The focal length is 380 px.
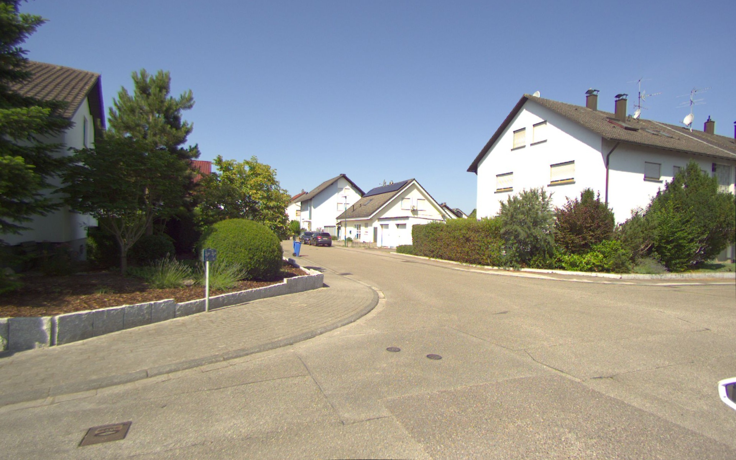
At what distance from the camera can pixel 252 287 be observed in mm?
7755

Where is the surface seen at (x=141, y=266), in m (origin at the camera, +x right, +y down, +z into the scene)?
(-5.57, 0.80, 9.17)

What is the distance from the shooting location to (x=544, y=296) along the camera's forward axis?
9.46 metres

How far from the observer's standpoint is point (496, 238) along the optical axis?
17.7 metres

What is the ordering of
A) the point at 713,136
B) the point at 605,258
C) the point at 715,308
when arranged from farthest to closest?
the point at 713,136, the point at 605,258, the point at 715,308

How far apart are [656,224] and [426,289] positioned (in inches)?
518

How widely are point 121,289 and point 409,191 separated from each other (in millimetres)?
38914

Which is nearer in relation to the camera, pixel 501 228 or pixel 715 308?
pixel 715 308

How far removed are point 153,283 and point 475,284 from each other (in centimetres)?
855

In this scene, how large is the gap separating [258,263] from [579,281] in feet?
35.8

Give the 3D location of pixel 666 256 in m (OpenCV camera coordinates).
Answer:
(14.13, 1.09, 18.05)

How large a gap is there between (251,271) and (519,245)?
1275cm

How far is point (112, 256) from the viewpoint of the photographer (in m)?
10.9

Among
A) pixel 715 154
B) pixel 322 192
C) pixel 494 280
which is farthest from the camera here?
pixel 322 192

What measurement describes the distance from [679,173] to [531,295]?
15927 mm

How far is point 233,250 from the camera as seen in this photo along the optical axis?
347 inches

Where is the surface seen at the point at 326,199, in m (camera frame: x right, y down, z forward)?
(-7.95, -5.72, 68.28)

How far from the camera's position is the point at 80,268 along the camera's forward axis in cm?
1065

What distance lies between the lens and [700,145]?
23.7 m

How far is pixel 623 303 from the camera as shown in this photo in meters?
8.84

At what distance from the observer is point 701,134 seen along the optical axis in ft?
93.8

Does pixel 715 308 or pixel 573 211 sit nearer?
pixel 715 308

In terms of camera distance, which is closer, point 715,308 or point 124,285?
point 124,285
